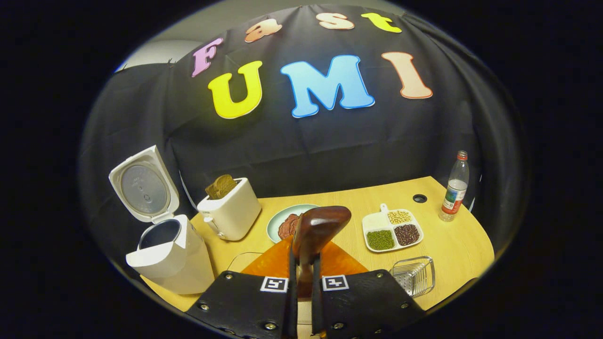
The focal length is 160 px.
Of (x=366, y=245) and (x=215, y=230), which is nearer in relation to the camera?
(x=366, y=245)

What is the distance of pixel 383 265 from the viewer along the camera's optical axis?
0.779ft

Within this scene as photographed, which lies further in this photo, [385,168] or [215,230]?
[385,168]

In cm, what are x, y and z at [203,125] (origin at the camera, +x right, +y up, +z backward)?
(-57.1, 30.6, -69.2)

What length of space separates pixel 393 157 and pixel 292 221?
0.504 m

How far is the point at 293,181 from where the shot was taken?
72.3 cm

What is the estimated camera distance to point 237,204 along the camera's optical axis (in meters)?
0.444

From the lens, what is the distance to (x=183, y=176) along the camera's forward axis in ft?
2.941

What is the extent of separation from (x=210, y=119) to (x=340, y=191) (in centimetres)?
78.9

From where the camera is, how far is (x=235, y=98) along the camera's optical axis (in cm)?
61.3

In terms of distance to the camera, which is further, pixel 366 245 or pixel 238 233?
pixel 238 233

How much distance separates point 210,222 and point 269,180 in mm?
406

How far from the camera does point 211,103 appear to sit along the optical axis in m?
0.628

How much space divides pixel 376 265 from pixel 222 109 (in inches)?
35.80

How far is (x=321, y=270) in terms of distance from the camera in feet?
0.253

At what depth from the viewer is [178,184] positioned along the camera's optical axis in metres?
0.892

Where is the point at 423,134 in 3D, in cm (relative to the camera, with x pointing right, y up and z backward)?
(53.5, 19.0, -49.4)
